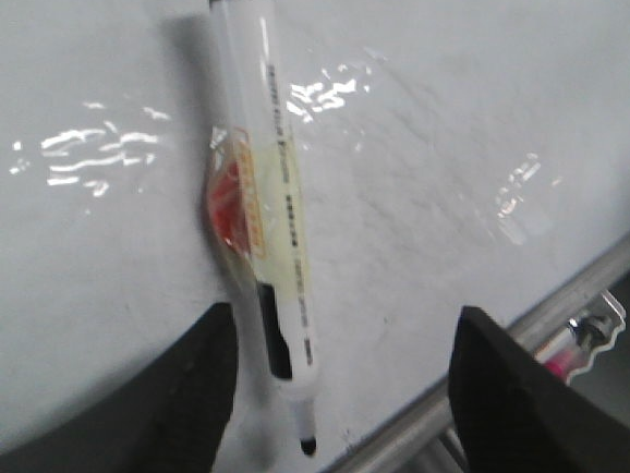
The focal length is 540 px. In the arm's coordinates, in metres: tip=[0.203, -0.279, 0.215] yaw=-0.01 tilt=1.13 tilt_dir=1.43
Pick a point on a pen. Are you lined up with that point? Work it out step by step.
Pen: pixel (267, 168)
Going straight down, the gripper lands at: (266, 466)
Offset right in the image ≈ -0.022 m
Offset up in the image ≈ 0.044 m
Image right, in the arm's axes = (cos(yaw), sin(yaw)) = (cos(-0.01), sin(-0.01)) = (1.000, -0.010)
Image up, in the arm's axes = (-sin(yaw), cos(yaw)) = (0.010, 1.000)
Move = offset right · image right + offset up · image up = -0.022 · (1.000, -0.010) + 0.044 · (0.010, 1.000) = (-0.022, 0.044) m
New position = tip + move = (0.203, -0.279) + (-0.022, 0.044) = (0.181, -0.235) m
Distance to move = √((-0.022)² + 0.044²) = 0.049 m
Lined up (within 0.02 m)? 0.049 ≥ 0.02, so no
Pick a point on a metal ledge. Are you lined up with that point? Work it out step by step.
Metal ledge: pixel (610, 266)
Going straight down, the gripper lands at: (266, 466)
Offset right in the image ≈ 0.196 m
Offset up in the image ≈ 0.133 m
Image right, in the arm's axes = (cos(yaw), sin(yaw)) = (cos(-0.01), sin(-0.01)) = (1.000, -0.010)
Image up, in the arm's axes = (-sin(yaw), cos(yaw)) = (0.010, 1.000)
Move = offset right · image right + offset up · image up = 0.196 · (1.000, -0.010) + 0.133 · (0.010, 1.000) = (0.197, 0.131) m
New position = tip + move = (0.203, -0.279) + (0.197, 0.131) = (0.400, -0.148) m
Distance to move = √(0.197² + 0.131²) = 0.237 m
Lined up (within 0.02 m)? 0.237 ≥ 0.02, so no
